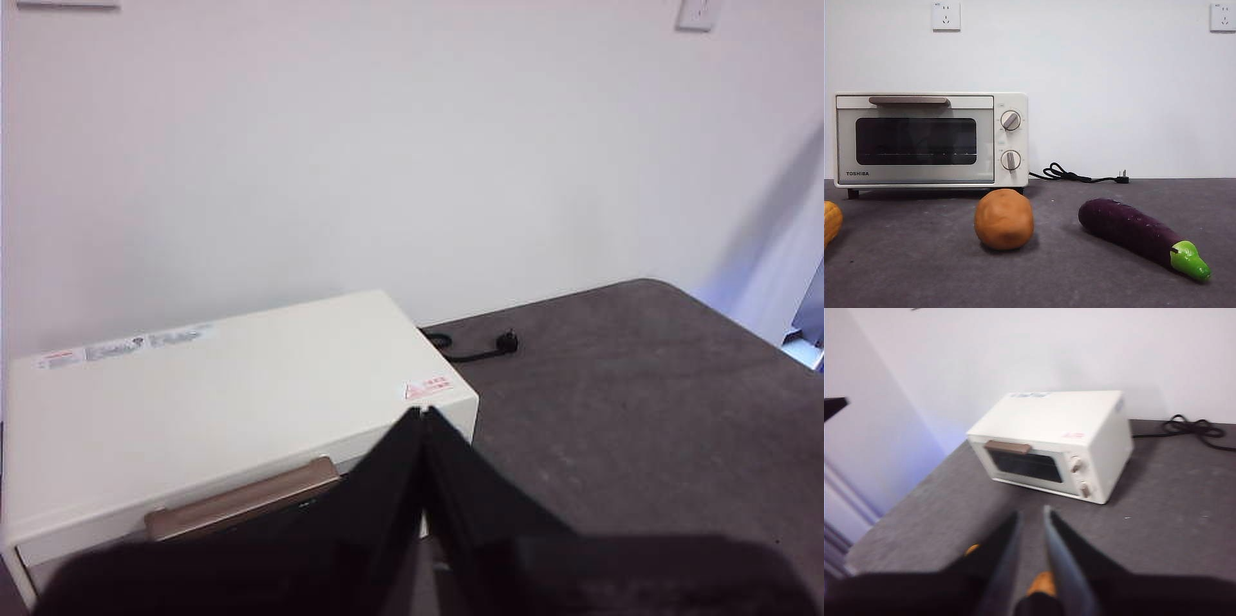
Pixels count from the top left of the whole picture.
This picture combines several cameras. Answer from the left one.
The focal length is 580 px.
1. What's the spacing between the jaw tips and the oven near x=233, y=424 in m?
0.381 m.
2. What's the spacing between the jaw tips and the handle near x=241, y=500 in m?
0.343 m.
